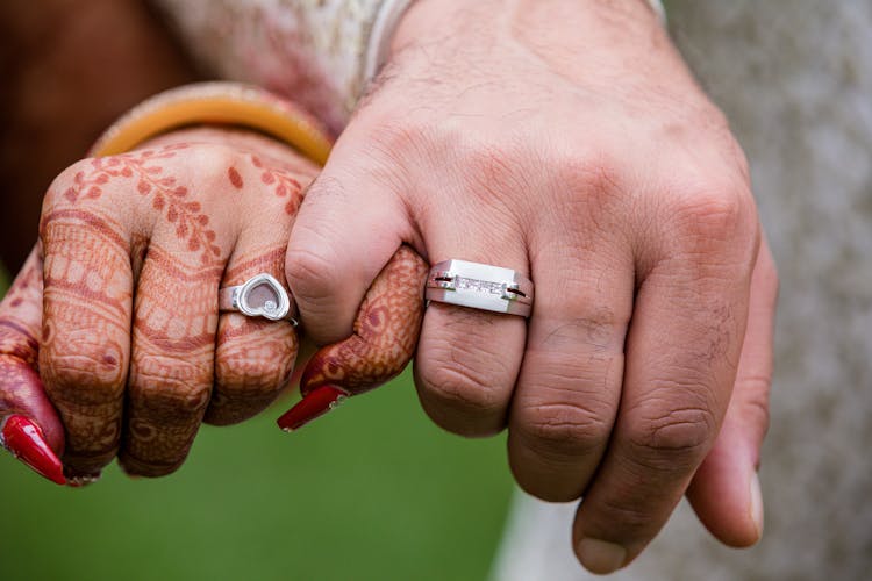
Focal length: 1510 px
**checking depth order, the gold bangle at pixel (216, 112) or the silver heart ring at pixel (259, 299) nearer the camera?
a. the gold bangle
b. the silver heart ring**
b. the silver heart ring

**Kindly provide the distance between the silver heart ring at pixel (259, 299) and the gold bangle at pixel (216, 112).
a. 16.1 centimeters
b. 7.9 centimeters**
b. 7.9 centimeters

